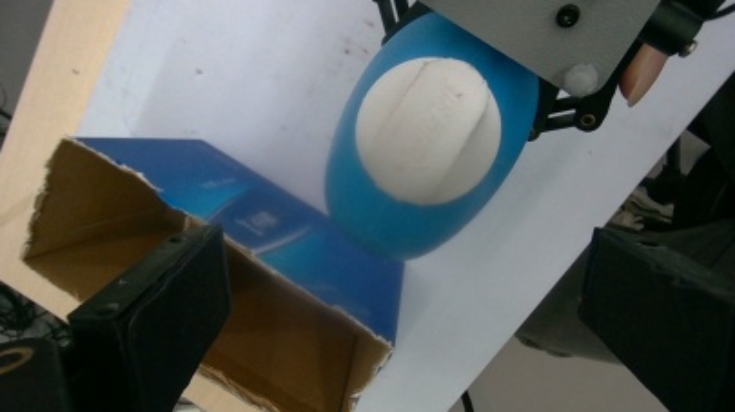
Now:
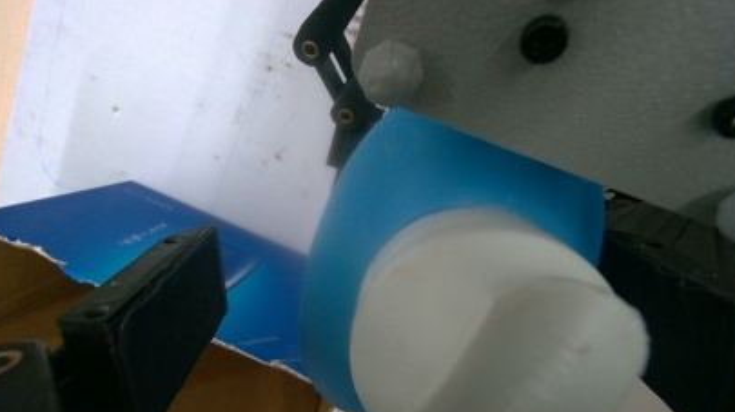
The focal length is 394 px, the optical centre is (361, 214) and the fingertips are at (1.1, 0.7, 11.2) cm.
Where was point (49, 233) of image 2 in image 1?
[146, 165]
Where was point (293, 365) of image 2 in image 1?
[351, 313]
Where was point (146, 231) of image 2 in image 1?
[219, 181]
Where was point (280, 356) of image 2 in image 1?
[339, 303]
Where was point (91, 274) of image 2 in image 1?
[181, 205]
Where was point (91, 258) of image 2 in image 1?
[180, 192]
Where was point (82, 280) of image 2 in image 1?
[175, 207]
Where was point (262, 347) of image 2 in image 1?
[323, 293]
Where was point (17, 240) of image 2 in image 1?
[123, 164]
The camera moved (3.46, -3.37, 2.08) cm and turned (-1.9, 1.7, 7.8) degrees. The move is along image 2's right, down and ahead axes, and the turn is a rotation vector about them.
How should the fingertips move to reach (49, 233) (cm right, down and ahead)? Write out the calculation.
Match in image 1: (146, 165)
Lens distortion: small
Corrected for the turn = (146, 165) rotated by (1.9, -1.7, -7.8) degrees = (124, 182)
Shift in x = 124 - 49 = 75 px
Pixels from centre = 124 - 361 = -237 px
Depth = (focal length × move right - pixels from centre × move ahead) / shift = (394 × 3.46 - (-237) × 2.08) / 75 = (1363.24 - (-492.96)) / 75 = 1856.2 / 75 = 24.7 cm
Right of the camera ≈ -19.8 cm
Down from the camera ≈ 1.2 cm
Offset = (right, down, depth) - fingertips = (-19.8, 1.2, 24.7) - (1.1, 0.7, 11.2) = (-20.9, 0.5, 13.5) cm
Would closing now pinch that exact spot? no
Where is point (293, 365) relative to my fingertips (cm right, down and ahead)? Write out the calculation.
Match in image 1: (351, 313)
Lens distortion: small
Corrected for the turn = (351, 313) rotated by (1.9, -1.7, -7.8) degrees = (352, 301)
Shift in y = 301 - 365 = -64 px
Pixels from centre = 301 - 214 = 87 px
Depth = (focal length × move down - pixels from centre × move ahead) / shift = (394 × (-3.37) - 87 × 2.08) / (-64) = (-1327.78 - 180.96) / (-64) = -1508.74 / (-64) = 23.6 cm
Right of the camera = (x - centre x) × depth / focal length = (293 - 361) × 23.6 / 394 = -4.1 cm
Down from the camera = (y - centre y) × depth / focal length = (365 - 214) × 23.6 / 394 = 9.0 cm
Offset = (right, down, depth) - fingertips = (-4.1, 9.0, 23.6) - (1.1, 0.7, 11.2) = (-5.2, 8.3, 12.4) cm
Would closing now pinch that exact spot? no
